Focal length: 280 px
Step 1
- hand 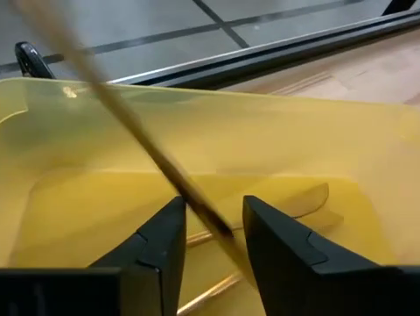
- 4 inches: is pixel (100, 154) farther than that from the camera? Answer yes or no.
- yes
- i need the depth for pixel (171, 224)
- 3.1 inches
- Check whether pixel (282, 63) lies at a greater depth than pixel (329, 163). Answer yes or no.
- yes
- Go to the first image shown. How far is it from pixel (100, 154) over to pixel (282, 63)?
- 8.3 inches
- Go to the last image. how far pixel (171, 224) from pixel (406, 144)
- 7.2 inches
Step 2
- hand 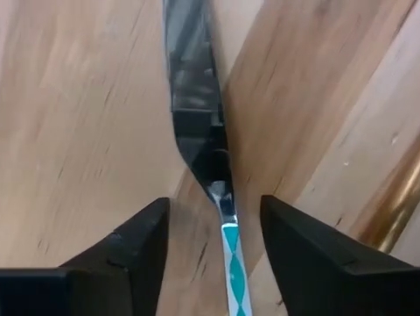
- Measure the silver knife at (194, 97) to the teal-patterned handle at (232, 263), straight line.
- 2.4 inches
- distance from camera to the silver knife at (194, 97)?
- 3.2 inches
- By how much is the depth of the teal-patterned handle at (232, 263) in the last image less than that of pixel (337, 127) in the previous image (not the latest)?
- 3.3 inches
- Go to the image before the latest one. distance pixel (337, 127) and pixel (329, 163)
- 1.4 inches
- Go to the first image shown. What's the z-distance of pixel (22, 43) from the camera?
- 7.5 inches
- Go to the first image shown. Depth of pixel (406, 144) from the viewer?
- 7.6 inches
